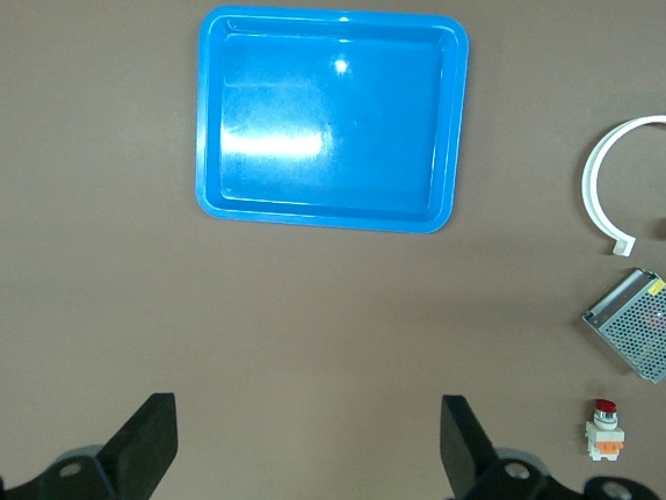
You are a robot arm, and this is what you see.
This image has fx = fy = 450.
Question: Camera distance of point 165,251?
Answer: 631 mm.

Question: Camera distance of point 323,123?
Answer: 592 mm.

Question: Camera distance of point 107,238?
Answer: 633 mm.

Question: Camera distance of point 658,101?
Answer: 563 mm.

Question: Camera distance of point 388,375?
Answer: 639 mm.

